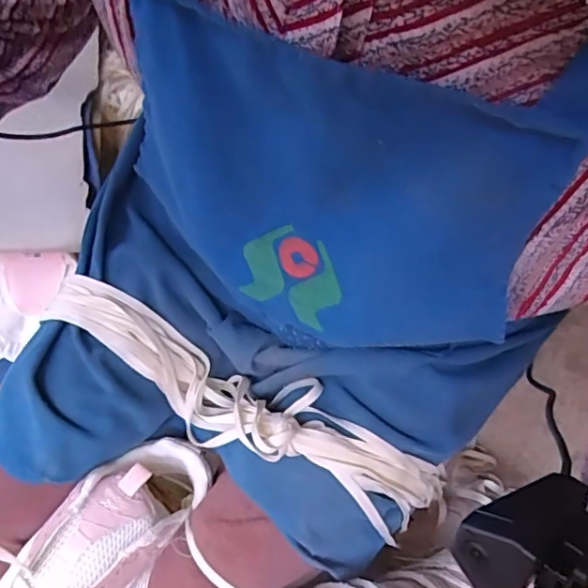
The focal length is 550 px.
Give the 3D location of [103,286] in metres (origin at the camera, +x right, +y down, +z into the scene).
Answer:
(-0.157, -0.006, 0.455)

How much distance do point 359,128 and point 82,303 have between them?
0.297 m

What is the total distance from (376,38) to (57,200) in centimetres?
62.9

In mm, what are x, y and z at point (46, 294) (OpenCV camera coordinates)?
(-360, 1, 805)

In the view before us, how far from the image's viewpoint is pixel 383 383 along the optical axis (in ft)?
1.348

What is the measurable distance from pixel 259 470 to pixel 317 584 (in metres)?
0.102

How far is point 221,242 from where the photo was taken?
13.43 inches

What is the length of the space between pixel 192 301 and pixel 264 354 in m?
0.074

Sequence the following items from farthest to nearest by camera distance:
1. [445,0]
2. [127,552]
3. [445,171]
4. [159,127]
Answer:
[127,552]
[159,127]
[445,171]
[445,0]

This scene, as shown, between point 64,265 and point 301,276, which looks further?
point 64,265

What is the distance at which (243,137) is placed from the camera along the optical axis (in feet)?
0.891

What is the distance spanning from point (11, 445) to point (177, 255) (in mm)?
191

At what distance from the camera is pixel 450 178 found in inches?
9.27

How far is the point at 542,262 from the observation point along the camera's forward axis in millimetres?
264

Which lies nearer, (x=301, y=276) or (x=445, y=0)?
(x=445, y=0)

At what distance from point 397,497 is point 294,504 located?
9.1 centimetres

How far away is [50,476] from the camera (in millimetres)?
420

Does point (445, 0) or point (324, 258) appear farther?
point (324, 258)

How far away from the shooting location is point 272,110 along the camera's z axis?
0.249 meters

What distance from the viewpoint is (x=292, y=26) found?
21.5 cm

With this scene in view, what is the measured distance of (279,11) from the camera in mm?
214

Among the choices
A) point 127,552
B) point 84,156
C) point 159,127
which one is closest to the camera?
point 159,127

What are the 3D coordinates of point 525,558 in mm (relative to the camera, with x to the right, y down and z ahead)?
(82, 94, 195)
